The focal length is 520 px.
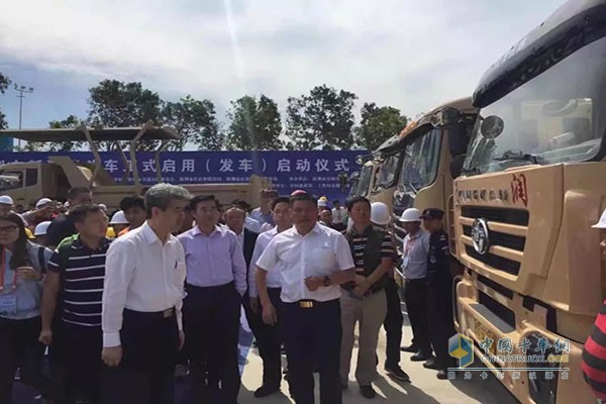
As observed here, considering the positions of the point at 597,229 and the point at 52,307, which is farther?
the point at 52,307

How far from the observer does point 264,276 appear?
3711mm

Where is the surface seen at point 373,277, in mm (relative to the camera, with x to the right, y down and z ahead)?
(564, 605, 4141)

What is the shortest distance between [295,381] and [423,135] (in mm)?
4440

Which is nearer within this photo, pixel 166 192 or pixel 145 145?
pixel 166 192

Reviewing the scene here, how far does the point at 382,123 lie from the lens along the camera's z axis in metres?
29.5

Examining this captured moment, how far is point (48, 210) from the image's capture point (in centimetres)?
695

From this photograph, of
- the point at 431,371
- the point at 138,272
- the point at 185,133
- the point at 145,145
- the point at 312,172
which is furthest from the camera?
the point at 185,133

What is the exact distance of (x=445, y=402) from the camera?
163 inches

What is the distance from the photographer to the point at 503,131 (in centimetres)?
367

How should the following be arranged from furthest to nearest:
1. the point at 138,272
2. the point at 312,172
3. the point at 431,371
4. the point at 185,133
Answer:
the point at 185,133 > the point at 312,172 > the point at 431,371 > the point at 138,272

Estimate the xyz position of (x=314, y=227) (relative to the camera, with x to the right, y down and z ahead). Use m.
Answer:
(0.08, 0.18, 3.56)

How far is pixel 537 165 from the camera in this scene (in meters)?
2.81

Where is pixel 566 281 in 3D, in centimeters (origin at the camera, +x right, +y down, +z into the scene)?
(117, 35, 228)

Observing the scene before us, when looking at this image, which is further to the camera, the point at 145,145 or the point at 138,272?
the point at 145,145

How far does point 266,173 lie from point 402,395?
51.2 ft

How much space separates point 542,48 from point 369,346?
2.63 metres

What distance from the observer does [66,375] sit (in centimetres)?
337

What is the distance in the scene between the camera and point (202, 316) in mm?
3863

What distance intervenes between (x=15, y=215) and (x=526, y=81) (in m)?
3.59

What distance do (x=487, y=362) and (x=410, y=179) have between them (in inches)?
169

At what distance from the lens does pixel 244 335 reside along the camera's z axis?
6.46 meters

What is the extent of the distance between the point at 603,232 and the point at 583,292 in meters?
0.27
